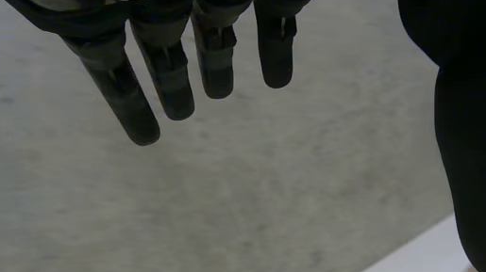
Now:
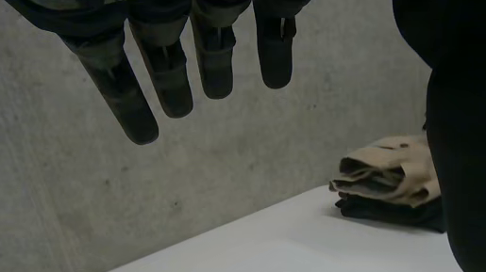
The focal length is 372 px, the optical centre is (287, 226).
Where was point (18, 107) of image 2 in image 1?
[166, 190]
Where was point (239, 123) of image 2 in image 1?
[361, 160]
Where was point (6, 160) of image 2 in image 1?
[162, 239]
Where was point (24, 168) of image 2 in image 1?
[177, 244]
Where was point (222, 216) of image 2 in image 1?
[364, 259]
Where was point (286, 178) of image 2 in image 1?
[423, 206]
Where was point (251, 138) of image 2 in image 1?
[377, 172]
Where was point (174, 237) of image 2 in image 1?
out of view
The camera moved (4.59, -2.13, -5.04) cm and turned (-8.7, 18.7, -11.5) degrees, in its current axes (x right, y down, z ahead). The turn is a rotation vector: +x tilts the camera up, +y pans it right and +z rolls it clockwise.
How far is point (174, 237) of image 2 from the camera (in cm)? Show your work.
Match in image 1: out of view, so can't triangulate
Depth ≈ 73.9 cm
